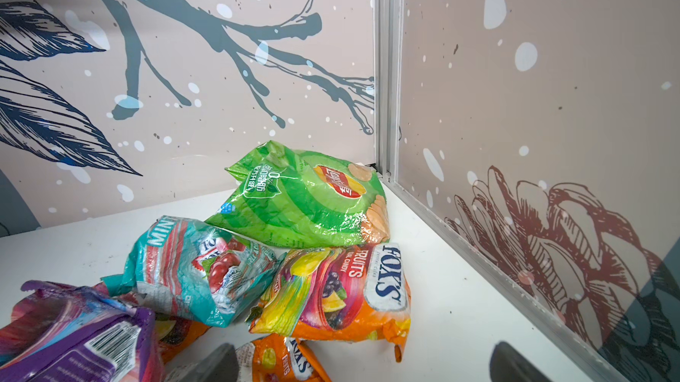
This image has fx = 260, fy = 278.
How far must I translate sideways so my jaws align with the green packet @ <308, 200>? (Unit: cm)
5.6 to the left
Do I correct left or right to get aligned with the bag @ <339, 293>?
left
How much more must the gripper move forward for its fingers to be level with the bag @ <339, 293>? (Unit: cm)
8.2
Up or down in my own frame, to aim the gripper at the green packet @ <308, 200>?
down
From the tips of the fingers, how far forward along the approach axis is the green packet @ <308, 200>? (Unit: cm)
18.6
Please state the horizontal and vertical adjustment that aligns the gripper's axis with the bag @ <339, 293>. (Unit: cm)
1.7 to the left / 5.1 down
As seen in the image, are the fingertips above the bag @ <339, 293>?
no
